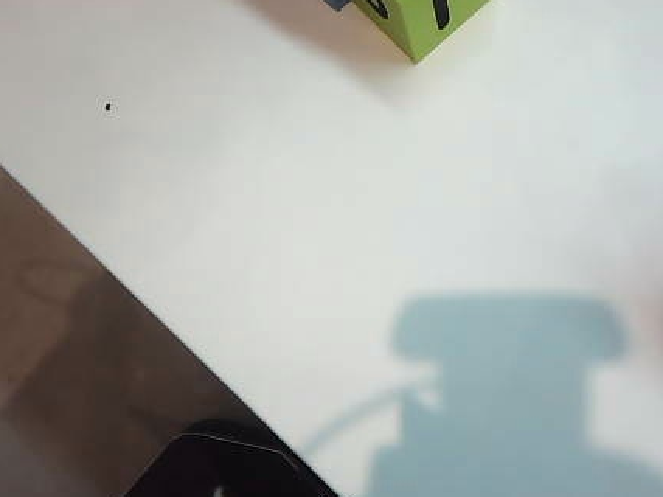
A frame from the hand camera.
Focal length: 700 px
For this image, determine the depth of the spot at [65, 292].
Looks like 121 centimeters.
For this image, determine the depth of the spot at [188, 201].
About 35 centimeters.
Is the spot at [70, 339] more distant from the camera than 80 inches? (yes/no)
No.
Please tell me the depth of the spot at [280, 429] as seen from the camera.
30 centimeters or so.
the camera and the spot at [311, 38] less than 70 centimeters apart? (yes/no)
Yes.
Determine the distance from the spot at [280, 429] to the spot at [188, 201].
12 centimeters or so.
